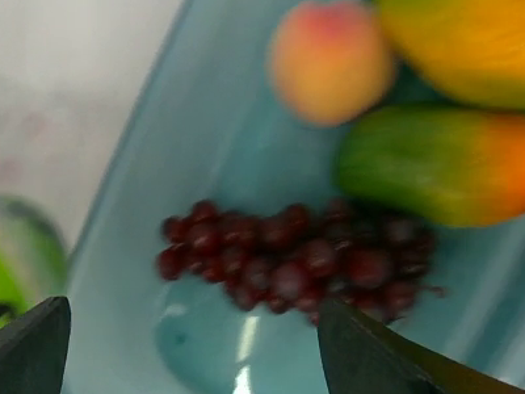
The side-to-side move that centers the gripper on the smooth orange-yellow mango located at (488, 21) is 5 inches right.
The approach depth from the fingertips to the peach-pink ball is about 7 inches.
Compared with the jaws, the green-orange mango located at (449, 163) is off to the right.
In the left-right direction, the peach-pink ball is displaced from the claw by 3 inches right.
